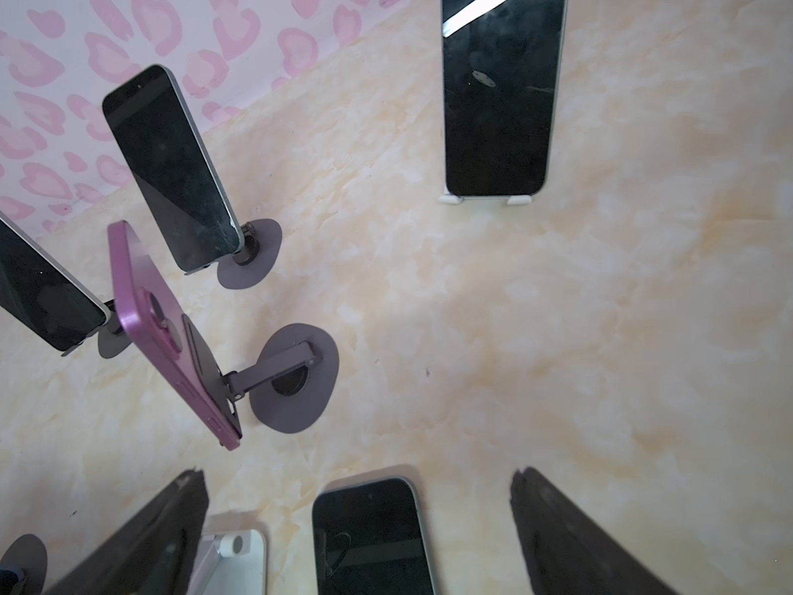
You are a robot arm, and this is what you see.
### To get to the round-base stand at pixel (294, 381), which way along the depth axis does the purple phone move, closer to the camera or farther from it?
farther

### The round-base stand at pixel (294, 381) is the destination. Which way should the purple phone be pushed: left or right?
right

